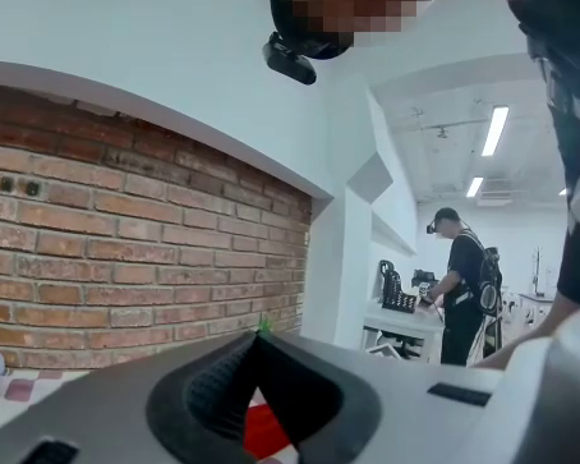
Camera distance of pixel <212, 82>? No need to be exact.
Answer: 432 mm
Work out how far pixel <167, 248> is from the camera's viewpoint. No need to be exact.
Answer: 469 mm
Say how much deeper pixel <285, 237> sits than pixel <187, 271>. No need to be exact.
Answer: 366 mm
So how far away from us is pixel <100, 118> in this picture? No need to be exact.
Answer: 307 mm
